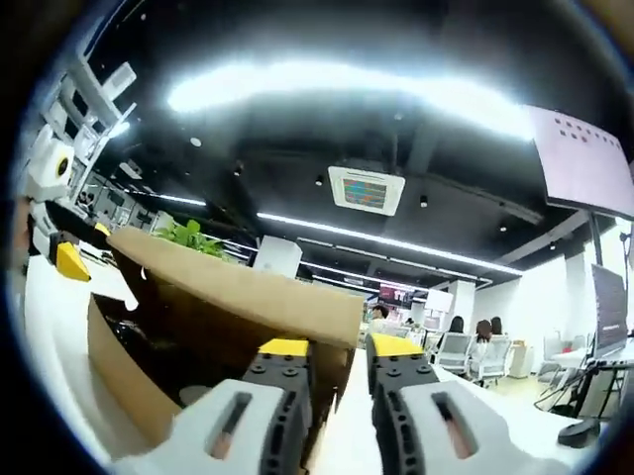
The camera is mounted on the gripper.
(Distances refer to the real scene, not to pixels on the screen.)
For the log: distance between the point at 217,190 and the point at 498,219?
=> approximately 530.9 centimeters
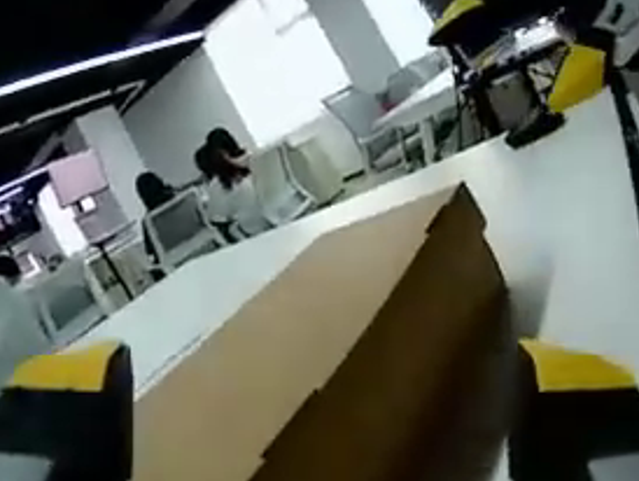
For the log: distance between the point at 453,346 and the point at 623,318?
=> approximately 10.8 centimeters
